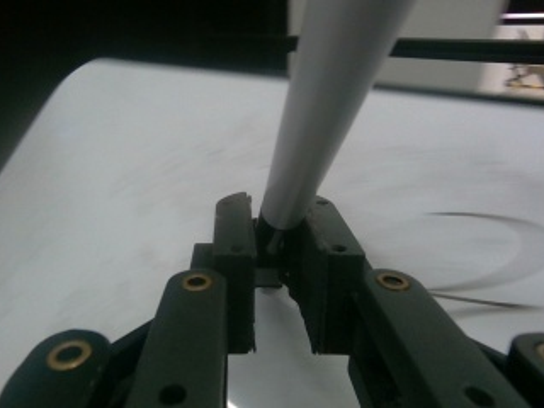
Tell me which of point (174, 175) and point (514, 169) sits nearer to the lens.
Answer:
Point (514, 169)
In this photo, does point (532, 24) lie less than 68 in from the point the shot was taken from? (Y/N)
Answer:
Y
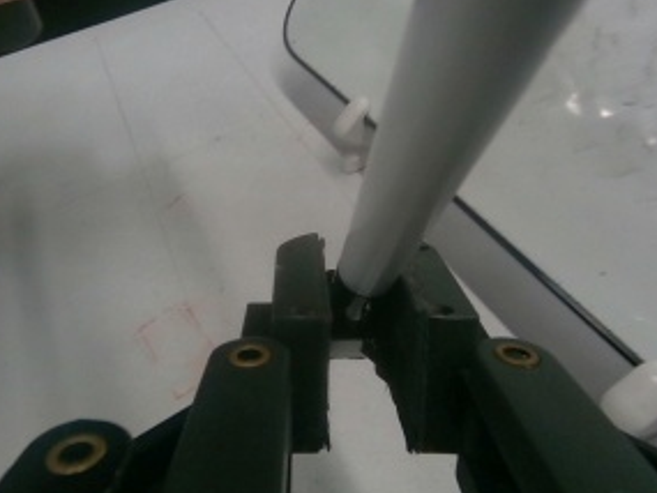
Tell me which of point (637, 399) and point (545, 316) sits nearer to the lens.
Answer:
Point (637, 399)
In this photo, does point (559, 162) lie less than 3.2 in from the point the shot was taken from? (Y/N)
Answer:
N
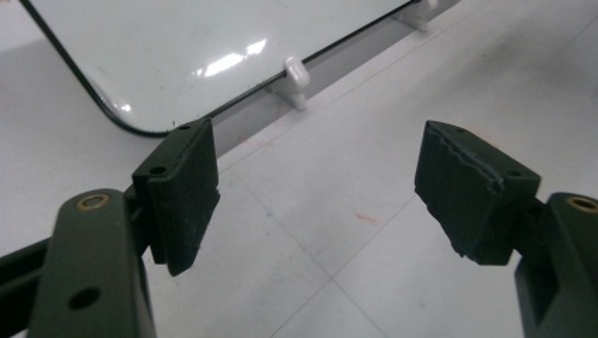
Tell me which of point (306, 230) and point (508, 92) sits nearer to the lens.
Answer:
Point (306, 230)
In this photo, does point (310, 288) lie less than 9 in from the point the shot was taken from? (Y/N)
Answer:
Y
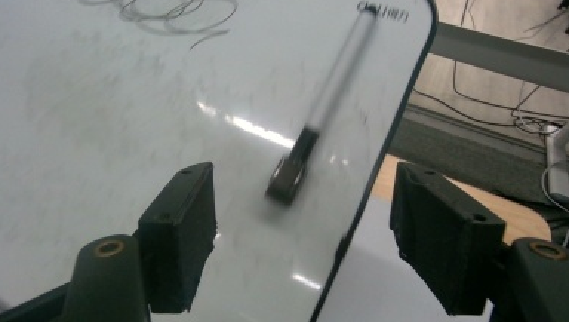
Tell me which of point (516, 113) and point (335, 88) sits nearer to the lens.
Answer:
Point (335, 88)
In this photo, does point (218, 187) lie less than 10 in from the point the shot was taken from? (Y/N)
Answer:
Y
